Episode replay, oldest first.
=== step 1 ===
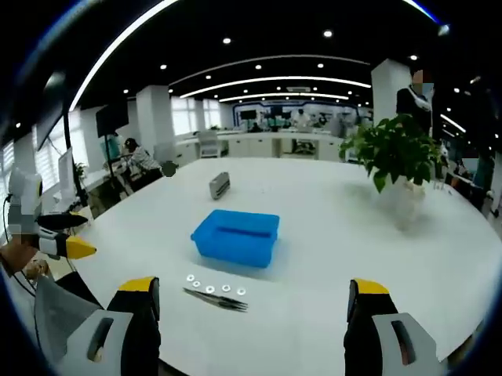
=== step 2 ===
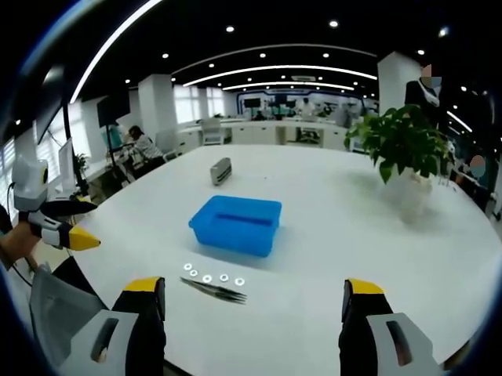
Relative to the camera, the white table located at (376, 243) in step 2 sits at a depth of 0.3 m.
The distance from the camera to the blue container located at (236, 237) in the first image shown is 0.4 m.
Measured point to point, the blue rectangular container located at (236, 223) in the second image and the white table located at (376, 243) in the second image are 0.3 m apart.
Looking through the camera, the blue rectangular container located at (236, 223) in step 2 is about 0.4 m away.
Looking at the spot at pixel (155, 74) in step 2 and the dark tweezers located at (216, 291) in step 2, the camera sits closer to the dark tweezers located at (216, 291) in step 2.
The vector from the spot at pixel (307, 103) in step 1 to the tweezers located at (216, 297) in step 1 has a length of 6.2 m.
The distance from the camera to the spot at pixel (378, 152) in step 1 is 0.4 m.
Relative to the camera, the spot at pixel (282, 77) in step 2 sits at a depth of 4.7 m.
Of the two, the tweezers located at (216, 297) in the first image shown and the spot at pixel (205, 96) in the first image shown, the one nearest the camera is the tweezers located at (216, 297) in the first image shown.
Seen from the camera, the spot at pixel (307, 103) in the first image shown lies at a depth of 4.9 m.
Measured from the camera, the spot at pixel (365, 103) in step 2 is 3.9 m away.
